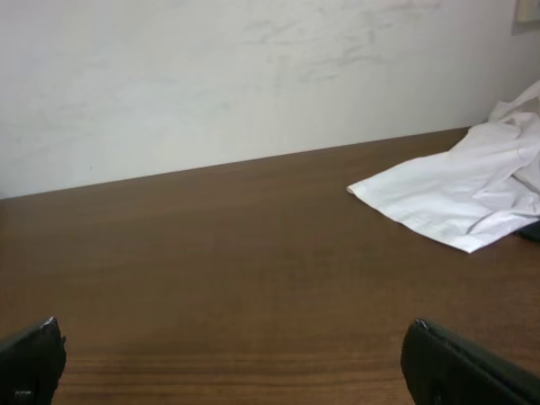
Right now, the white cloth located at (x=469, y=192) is 16.6 in from the gripper tips.
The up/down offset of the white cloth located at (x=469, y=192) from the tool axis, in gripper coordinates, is 3.6 in down.
